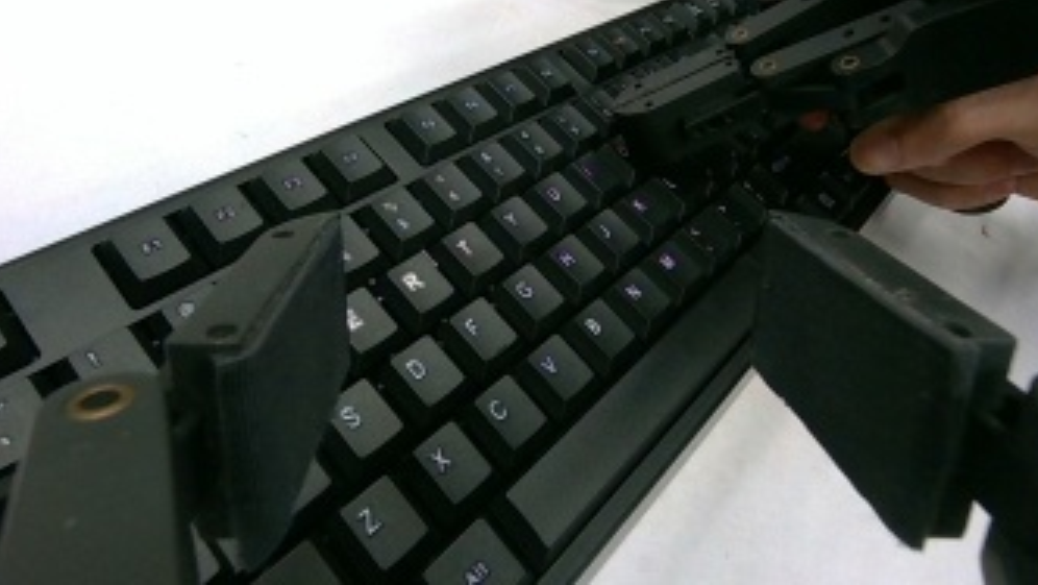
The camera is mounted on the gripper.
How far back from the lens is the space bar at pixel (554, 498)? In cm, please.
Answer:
15.0 cm
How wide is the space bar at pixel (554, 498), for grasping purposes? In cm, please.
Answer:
1.7 cm
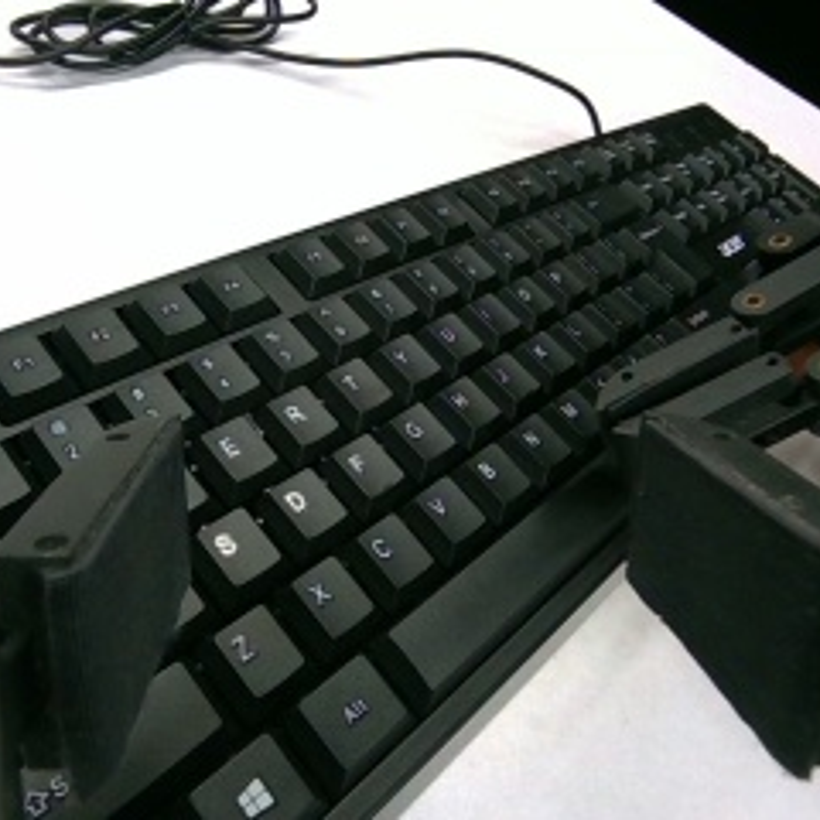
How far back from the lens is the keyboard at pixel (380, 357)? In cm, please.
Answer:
19.6 cm
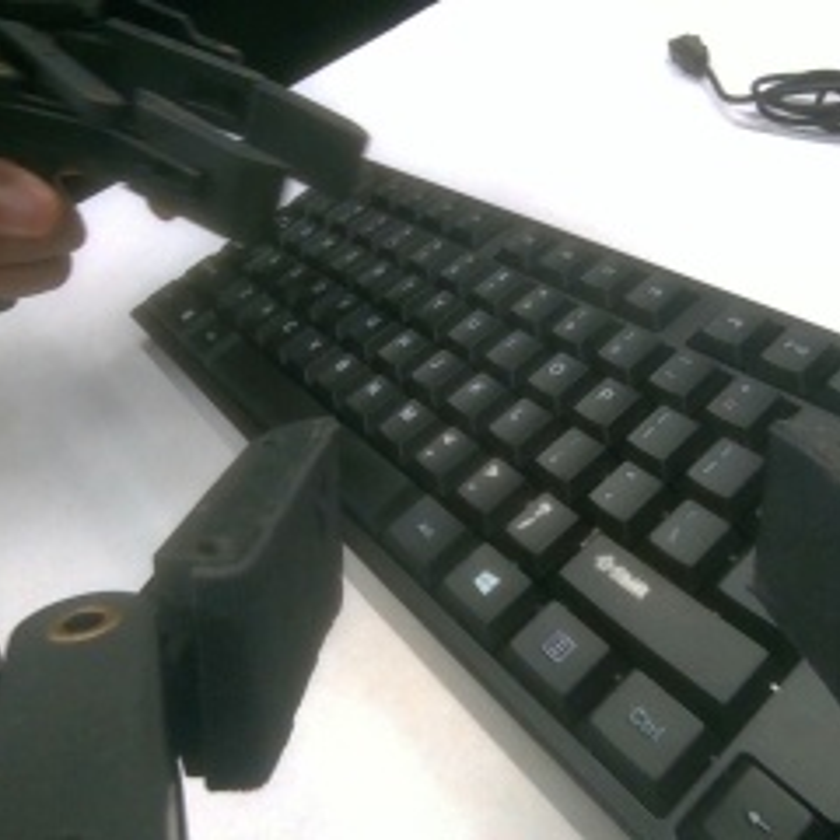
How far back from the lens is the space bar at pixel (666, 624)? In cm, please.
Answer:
15.5 cm
